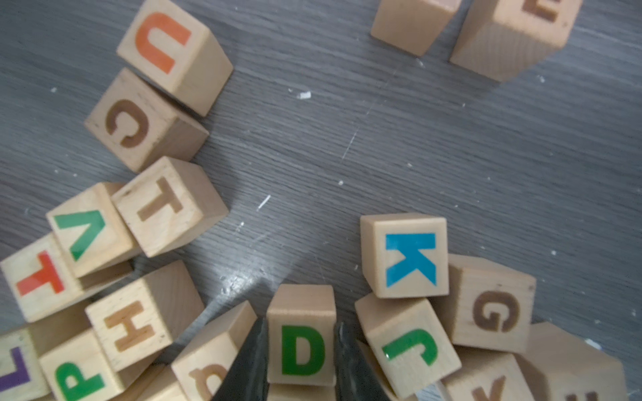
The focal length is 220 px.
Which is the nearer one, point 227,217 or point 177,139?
point 177,139

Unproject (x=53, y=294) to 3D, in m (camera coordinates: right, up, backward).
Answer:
(-0.109, -0.037, -0.095)

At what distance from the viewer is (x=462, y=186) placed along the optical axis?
0.114m

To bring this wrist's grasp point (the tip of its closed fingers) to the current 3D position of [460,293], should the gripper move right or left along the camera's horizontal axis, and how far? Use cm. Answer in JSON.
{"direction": "right", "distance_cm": 5.7}

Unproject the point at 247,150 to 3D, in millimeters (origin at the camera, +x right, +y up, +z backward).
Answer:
(-33, 25, -118)

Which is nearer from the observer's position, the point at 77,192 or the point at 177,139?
the point at 177,139

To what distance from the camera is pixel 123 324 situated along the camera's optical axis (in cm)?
9.3

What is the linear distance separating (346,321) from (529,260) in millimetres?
97

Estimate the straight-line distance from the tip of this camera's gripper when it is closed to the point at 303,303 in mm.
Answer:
11

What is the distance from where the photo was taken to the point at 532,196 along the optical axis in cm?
11.2

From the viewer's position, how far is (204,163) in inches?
4.69

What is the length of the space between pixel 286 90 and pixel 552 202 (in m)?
0.144

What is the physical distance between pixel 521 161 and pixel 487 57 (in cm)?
5.0

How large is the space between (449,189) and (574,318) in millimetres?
87

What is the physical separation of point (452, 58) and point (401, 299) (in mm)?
110

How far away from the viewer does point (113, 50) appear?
0.395 feet

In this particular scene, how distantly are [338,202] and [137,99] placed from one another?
9.6cm

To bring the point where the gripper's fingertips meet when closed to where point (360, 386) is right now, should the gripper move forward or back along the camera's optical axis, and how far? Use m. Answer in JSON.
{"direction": "back", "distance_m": 0.032}

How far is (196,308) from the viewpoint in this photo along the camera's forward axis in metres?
0.113

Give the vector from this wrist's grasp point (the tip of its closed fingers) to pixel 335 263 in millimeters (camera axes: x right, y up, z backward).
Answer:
(12, 21, -23)

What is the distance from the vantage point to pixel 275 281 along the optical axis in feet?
0.392

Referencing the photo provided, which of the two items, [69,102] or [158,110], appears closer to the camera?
[158,110]

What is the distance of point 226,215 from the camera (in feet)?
0.391

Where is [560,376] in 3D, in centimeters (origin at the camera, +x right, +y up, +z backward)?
(9.6, -6.3, -8.6)

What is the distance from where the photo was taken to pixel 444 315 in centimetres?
9.3
